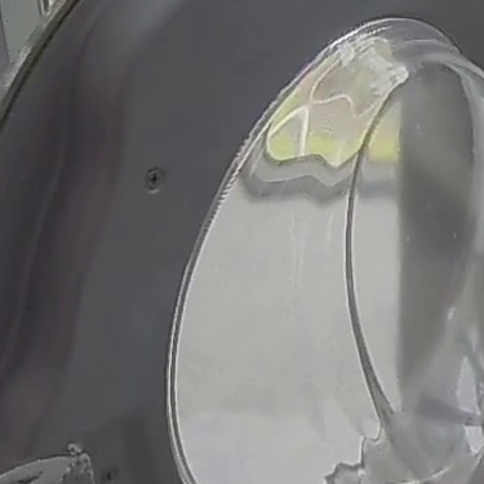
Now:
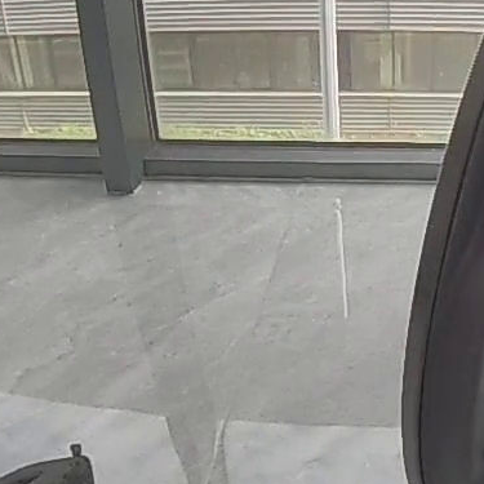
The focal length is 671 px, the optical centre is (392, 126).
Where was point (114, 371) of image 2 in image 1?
hidden
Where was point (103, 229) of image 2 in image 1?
hidden
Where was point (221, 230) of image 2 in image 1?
hidden
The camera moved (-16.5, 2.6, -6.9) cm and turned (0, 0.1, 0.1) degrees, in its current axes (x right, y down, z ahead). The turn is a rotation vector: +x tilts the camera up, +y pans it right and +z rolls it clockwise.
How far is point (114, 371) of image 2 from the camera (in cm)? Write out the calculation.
In image 1: hidden, so can't triangulate
Estimated depth ≈ 91.1 cm
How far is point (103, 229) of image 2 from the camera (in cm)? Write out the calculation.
In image 1: hidden, so can't triangulate
Estimated depth ≈ 127.8 cm
